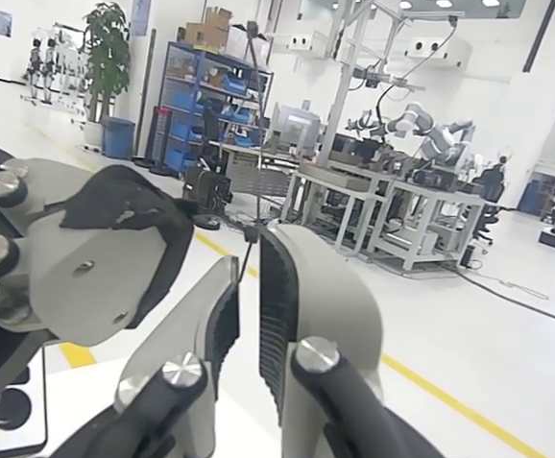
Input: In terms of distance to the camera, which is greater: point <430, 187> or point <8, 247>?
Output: Point <430, 187>.
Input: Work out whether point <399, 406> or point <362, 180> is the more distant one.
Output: Point <362, 180>.
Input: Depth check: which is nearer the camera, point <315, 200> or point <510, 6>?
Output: Point <315, 200>.
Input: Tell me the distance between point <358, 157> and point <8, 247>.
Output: About 487cm.
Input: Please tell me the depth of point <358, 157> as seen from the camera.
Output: About 482cm.
